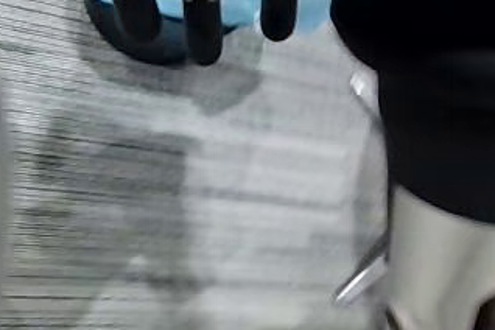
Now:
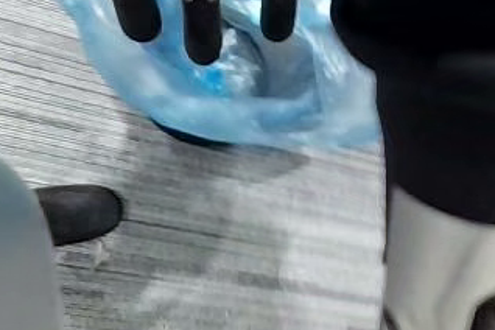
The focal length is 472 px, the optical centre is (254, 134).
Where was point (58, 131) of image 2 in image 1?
[7, 54]
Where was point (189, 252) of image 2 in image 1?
[152, 170]
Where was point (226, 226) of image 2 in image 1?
[189, 143]
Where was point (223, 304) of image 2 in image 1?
[190, 218]
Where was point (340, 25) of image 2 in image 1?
on the gripper
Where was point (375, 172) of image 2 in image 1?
[332, 87]
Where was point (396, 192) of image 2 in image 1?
on the gripper
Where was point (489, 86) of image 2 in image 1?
on the gripper
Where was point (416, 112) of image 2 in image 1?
on the gripper
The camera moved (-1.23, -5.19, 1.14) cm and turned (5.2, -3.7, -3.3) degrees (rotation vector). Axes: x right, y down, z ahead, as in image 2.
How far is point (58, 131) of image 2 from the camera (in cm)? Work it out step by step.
Same point in image 1: (7, 54)
Lens distortion: small
Corrected for the turn = (7, 54) rotated by (-5.2, 3.7, 3.3) degrees = (51, 87)
Shift in y = 87 − 131 = -44 px
Pixels from centre = 87 − 134 = -47 px
Depth = (focal length × move down − pixels from centre × move ahead) / shift = (472 × (-5.19) − (-47) × 1.14) / (-44) = (-2449.68 − (-53.58)) / (-44) = -2396.1 / (-44) = 54.5 cm
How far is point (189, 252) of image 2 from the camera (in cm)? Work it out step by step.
Same point in image 1: (152, 170)
Lens distortion: small
Corrected for the turn = (152, 170) rotated by (-5.2, 3.7, 3.3) degrees = (179, 208)
Shift in y = 208 − 252 = -44 px
Pixels from centre = 208 − 134 = 74 px
Depth = (focal length × move down − pixels from centre × move ahead) / shift = (472 × (-5.19) − 74 × 1.14) / (-44) = (-2449.68 − 84.36) / (-44) = -2534.04 / (-44) = 57.6 cm
